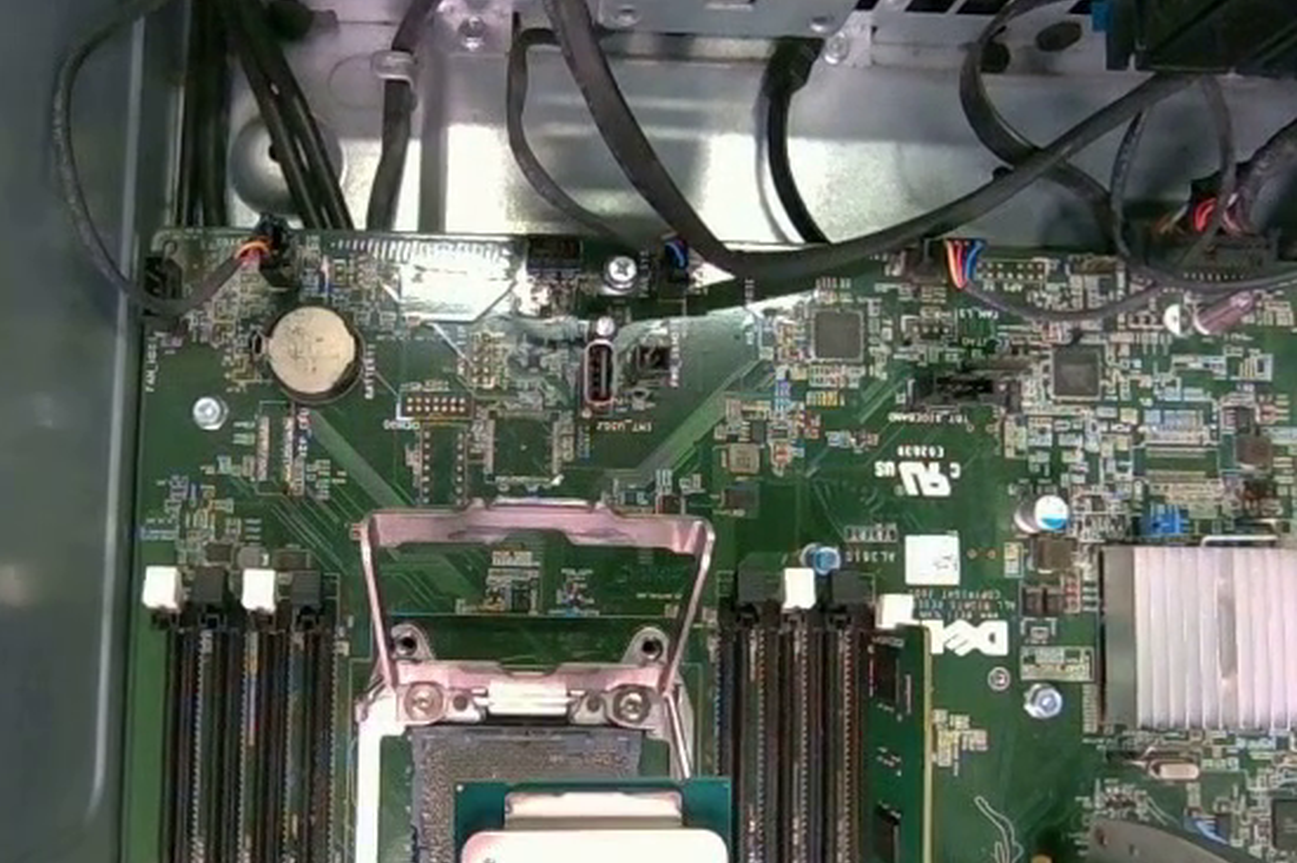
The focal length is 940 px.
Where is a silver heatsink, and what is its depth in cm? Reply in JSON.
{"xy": [1199, 621], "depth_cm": 21.1}
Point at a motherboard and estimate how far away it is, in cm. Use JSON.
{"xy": [876, 550], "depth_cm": 21.9}
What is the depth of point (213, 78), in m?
0.235
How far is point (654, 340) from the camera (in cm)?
22.0
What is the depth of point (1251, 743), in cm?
21.9
